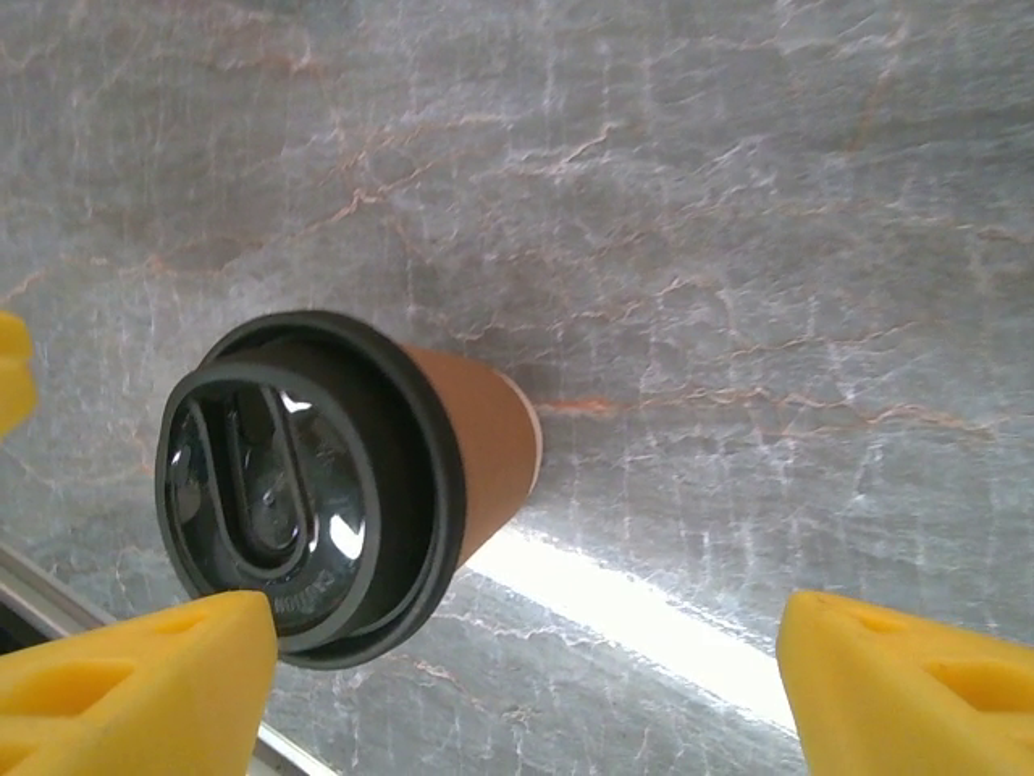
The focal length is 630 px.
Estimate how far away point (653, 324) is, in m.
0.213
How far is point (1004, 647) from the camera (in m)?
0.072
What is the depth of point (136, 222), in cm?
31.1
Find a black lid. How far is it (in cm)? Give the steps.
Location: (311, 469)
Edge pixels: (178, 387), (449, 579)
Size in pixels = √((449 - 178)² + (579 - 387)²) = 332 px
Actual size ≈ 7.7 cm
Depth = focal length × actual size / size in pixels = 630 × 7.7 / 332 = 14.6 cm
